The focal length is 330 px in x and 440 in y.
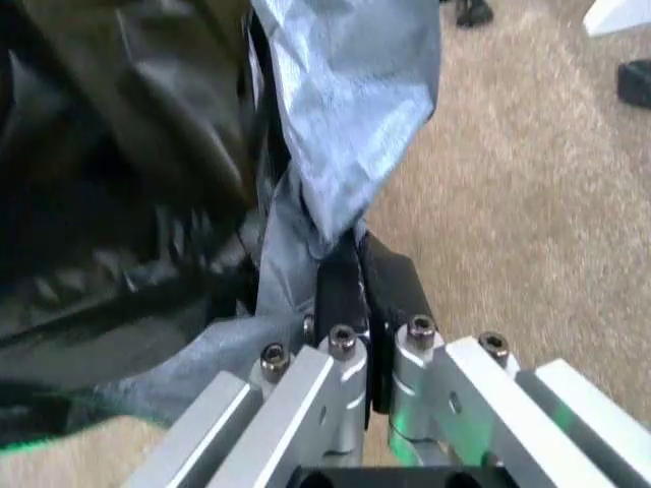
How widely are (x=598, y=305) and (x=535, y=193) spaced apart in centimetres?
11.2

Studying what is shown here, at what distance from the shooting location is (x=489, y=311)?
1.171ft

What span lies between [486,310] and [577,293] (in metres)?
0.094

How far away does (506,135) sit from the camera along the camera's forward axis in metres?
0.424

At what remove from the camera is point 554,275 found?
1.173 ft

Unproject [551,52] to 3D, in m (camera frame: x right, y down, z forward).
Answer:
(0.318, -0.201, 0.452)

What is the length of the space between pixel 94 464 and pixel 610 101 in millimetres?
705

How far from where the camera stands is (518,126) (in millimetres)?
425

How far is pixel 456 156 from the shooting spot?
42.6 centimetres

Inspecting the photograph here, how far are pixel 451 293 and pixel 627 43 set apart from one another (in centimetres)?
36.0

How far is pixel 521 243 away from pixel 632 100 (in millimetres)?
206

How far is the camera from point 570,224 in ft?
1.220

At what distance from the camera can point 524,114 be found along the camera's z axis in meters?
0.428

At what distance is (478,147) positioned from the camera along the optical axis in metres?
0.425

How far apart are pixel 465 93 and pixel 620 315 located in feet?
0.879

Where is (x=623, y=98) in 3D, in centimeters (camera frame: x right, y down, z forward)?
(37.7, -13.8, 40.9)

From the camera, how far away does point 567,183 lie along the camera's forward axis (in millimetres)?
388

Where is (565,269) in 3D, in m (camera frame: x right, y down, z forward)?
(0.265, 0.020, 0.357)
